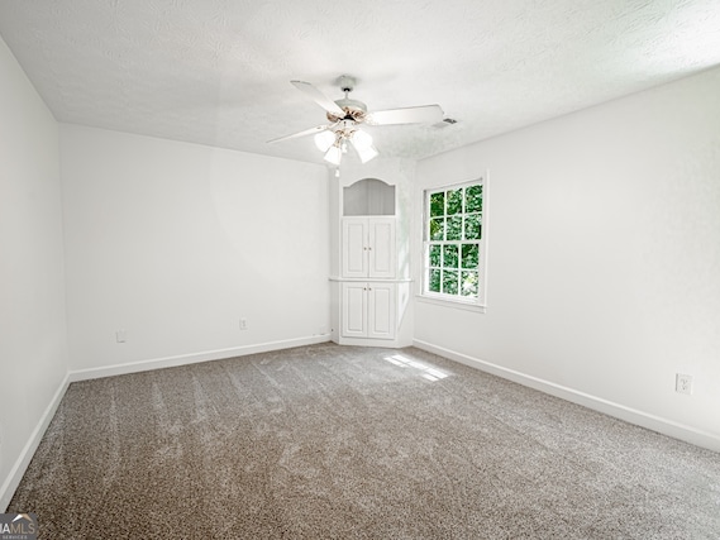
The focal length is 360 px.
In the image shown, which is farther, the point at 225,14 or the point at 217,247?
the point at 217,247

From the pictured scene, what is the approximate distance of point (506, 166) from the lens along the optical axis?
362 cm

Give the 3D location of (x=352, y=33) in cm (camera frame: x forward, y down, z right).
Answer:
(198, -130, -4)

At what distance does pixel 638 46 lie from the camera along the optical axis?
81.3 inches

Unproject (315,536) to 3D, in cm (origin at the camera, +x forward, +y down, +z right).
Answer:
(162, 119, -20)

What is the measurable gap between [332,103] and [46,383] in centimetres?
294

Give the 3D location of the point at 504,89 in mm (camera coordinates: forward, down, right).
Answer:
(2641, -1326, 1057)

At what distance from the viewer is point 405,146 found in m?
4.08

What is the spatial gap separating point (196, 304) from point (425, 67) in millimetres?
3397

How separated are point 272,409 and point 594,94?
349 cm

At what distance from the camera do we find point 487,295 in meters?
3.88

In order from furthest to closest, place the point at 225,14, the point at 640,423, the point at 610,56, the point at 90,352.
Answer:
1. the point at 90,352
2. the point at 640,423
3. the point at 610,56
4. the point at 225,14

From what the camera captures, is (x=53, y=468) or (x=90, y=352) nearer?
(x=53, y=468)

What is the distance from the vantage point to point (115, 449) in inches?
91.8

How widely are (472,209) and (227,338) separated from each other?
3269mm

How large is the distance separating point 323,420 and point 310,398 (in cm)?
42

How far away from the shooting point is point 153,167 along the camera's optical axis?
3845 millimetres

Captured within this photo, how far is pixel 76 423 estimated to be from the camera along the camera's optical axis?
2.69 meters

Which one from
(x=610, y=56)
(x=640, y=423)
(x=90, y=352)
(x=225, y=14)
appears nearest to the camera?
(x=225, y=14)

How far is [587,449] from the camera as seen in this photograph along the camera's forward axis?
2342mm

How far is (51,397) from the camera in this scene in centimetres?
283

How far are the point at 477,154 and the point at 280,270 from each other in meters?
2.74

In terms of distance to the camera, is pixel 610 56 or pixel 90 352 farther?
pixel 90 352
